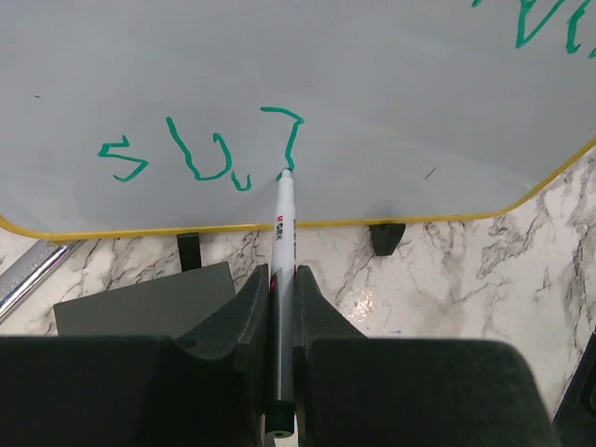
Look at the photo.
<question>Judging by depth only, is the point at (173,306) nearer to the viewer than the white marker located at (282,214)? Write 1 for yes and 0 for no.</question>
<answer>0</answer>
<question>Along the viewing direction, how far away is the point at (428,334)? Tell me briefly.</question>
<answer>Approximately 27.8 centimetres.</answer>
<question>please estimate depth for the point at (48,155)
Tell me briefly.</question>
<answer>I'd estimate 16.0 centimetres.</answer>
<question>quick q: the point at (84,16) under 5 centimetres from the cam? Write 1 for yes and 0 for no.</question>
<answer>0</answer>
<question>how far the point at (48,155) from the white marker located at (282,214)
Tell me briefly.</question>
<answer>Approximately 10.7 centimetres.</answer>
<question>How much more remote from the camera is the point at (564,328) than the point at (59,60)? Tell me briefly.</question>
<answer>18.5 centimetres, approximately.</answer>
<question>Estimate how far from the lens the point at (239,269) is. Tell me briefly.</question>
<answer>Maybe 25.6 centimetres.</answer>
<question>how far the point at (564,328) from the point at (59,60)
Tell me briefly.</question>
<answer>Just about 38.8 centimetres.</answer>
